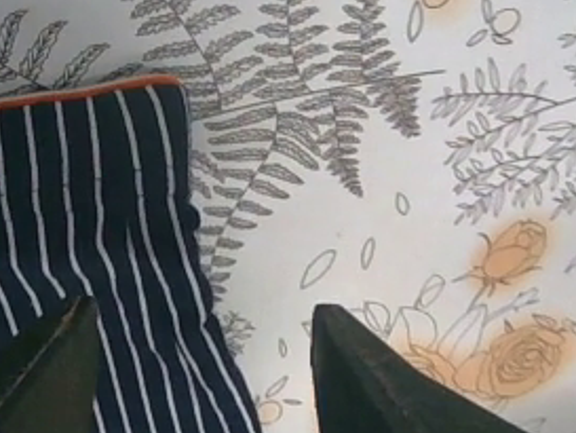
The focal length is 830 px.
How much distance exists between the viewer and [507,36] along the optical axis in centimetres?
19.6

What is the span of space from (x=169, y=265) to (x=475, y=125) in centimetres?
8.1

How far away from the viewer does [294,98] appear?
0.607ft

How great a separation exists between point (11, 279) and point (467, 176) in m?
0.11

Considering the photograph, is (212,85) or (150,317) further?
(150,317)

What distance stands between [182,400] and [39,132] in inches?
3.28

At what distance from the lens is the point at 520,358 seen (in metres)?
0.25

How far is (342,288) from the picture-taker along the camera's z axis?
21.5 cm

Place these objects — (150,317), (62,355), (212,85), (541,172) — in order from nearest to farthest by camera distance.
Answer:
(62,355) → (212,85) → (150,317) → (541,172)

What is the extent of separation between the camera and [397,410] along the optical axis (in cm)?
9.4

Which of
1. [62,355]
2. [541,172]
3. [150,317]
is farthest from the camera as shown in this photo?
[541,172]

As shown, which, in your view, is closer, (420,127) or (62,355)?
(62,355)

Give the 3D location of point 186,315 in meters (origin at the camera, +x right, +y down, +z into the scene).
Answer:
(-0.025, 0.024, 0.201)

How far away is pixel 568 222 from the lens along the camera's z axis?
9.00 inches

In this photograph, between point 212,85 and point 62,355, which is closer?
point 62,355

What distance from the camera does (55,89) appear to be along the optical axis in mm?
167

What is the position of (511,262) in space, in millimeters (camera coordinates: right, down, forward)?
(60, 12, 229)

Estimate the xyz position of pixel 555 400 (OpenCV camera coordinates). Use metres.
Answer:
(0.082, 0.056, 0.262)

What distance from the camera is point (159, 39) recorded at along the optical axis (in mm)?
169

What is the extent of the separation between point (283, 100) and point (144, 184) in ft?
0.12

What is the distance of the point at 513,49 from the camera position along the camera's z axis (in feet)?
0.65

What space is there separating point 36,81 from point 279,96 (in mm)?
53

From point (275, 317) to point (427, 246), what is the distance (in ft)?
0.14
